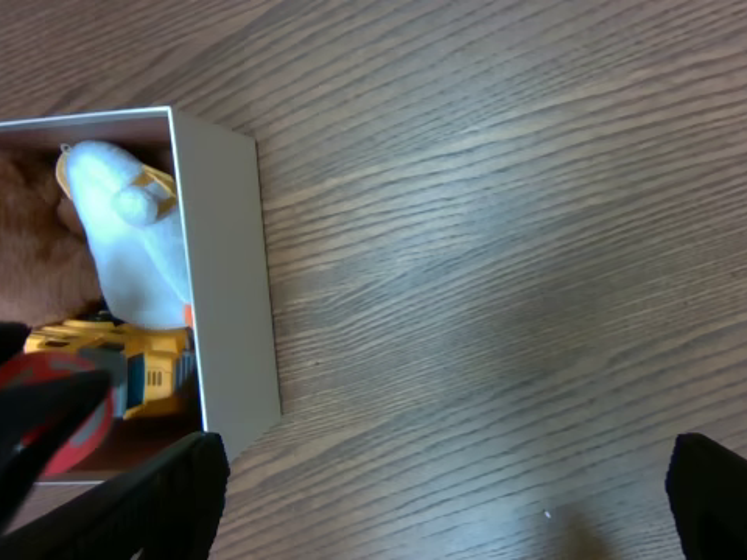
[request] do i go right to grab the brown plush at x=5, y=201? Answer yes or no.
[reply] no
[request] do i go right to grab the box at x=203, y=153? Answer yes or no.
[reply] no
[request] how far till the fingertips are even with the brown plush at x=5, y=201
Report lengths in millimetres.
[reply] 205 millimetres.
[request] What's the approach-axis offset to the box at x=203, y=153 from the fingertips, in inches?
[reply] Approx. 7.9 inches.
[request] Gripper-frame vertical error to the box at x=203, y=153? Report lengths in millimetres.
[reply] Up 20 millimetres.
